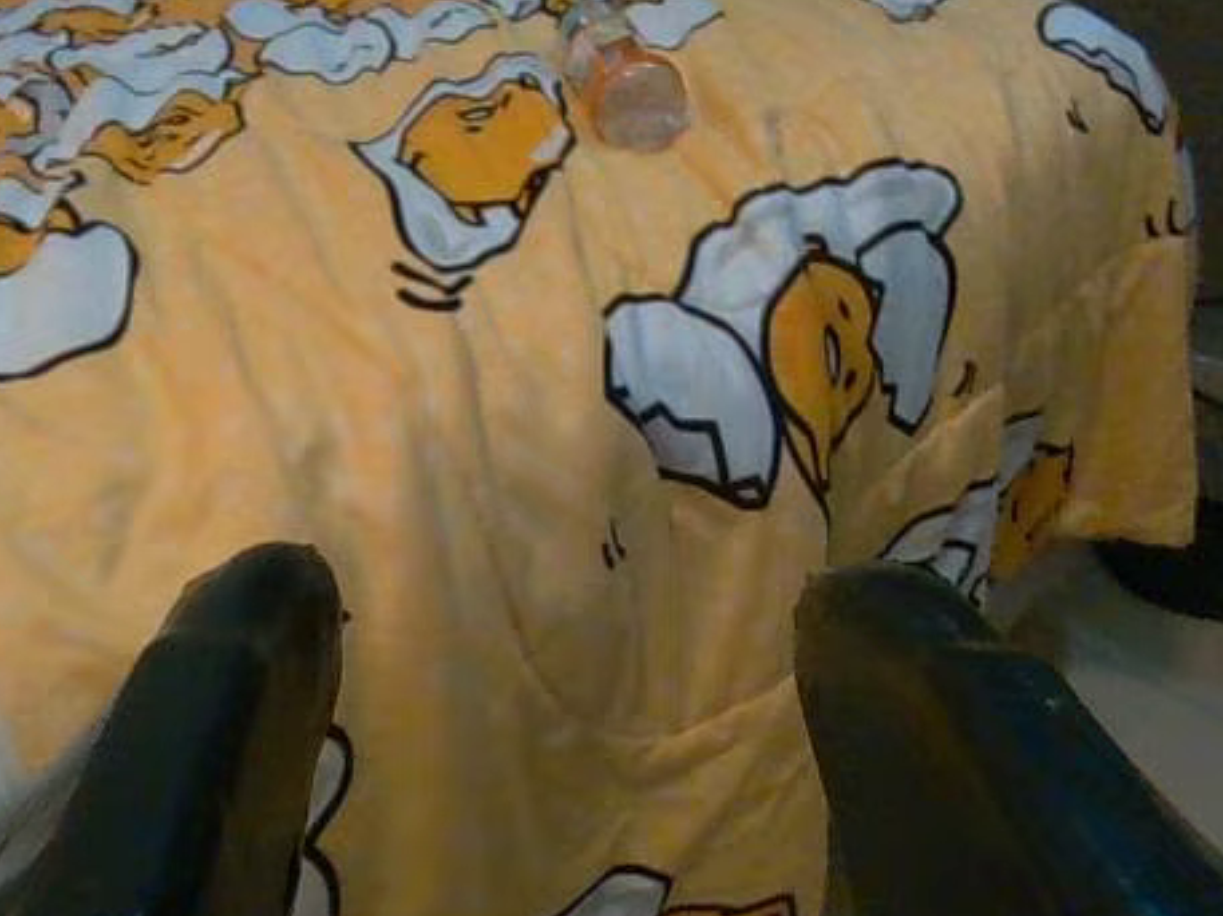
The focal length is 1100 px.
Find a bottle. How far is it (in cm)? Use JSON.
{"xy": [632, 97], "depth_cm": 61.2}
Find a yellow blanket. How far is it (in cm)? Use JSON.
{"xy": [204, 234], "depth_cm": 52.5}
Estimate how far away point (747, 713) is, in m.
0.527
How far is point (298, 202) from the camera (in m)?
0.530
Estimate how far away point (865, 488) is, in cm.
59.7
